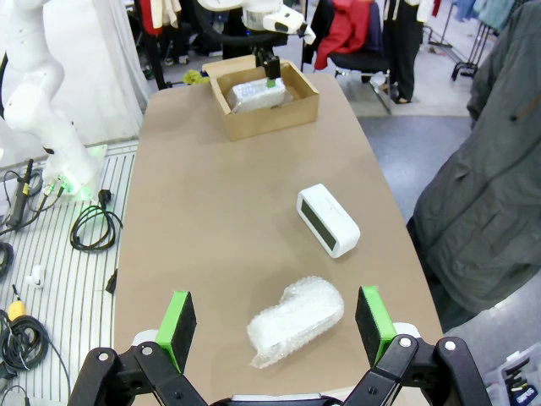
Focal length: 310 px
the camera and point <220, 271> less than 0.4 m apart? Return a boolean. False
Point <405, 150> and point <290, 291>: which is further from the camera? I'd go with point <405, 150>.
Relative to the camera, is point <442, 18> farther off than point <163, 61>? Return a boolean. True
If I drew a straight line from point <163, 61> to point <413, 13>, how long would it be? The distance is about 2.29 m.
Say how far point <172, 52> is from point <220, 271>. That's roughly 2.81 m.
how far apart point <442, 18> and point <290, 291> My estimate is 5.11 m.
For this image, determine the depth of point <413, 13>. That's 1.72 m.
